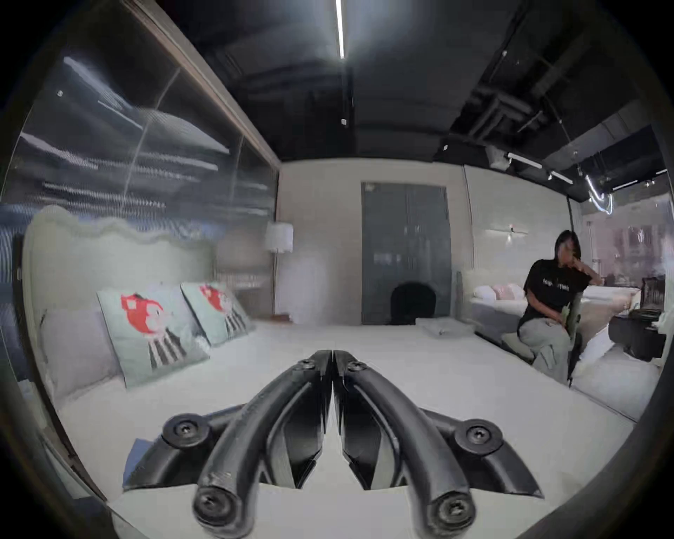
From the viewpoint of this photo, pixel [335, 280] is 301 cm away.
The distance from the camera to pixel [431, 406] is 45 cm.
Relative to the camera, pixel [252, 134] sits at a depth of 203 cm.
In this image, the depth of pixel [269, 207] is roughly 291 cm.
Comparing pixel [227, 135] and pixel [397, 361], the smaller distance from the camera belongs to pixel [397, 361].
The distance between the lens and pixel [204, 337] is 89 cm.
